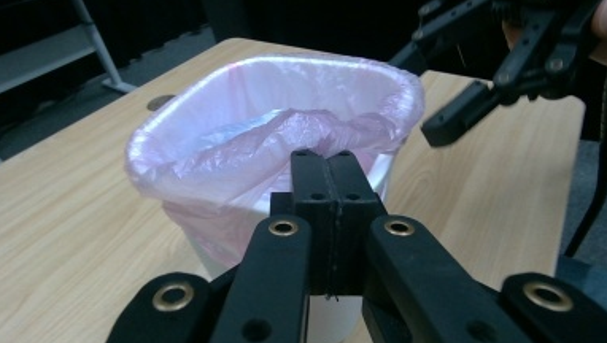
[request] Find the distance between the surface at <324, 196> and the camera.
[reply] 8.3 centimetres
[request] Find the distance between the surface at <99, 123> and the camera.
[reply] 49.8 centimetres
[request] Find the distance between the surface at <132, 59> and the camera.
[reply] 232.1 centimetres
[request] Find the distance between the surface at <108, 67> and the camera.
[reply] 196.6 centimetres
